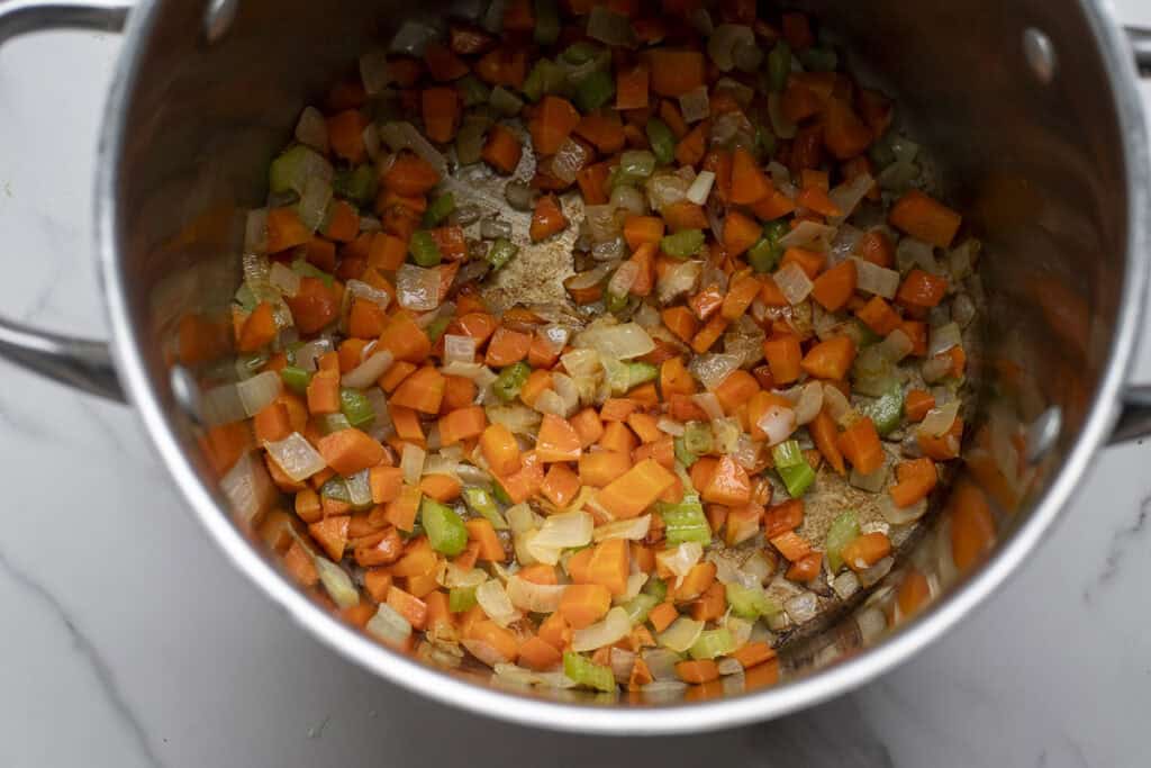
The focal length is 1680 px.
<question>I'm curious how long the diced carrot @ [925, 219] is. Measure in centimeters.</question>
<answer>1.7</answer>
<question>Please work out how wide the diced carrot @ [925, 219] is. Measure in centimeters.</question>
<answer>1.1</answer>
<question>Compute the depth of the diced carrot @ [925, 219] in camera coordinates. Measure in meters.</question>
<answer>0.423</answer>
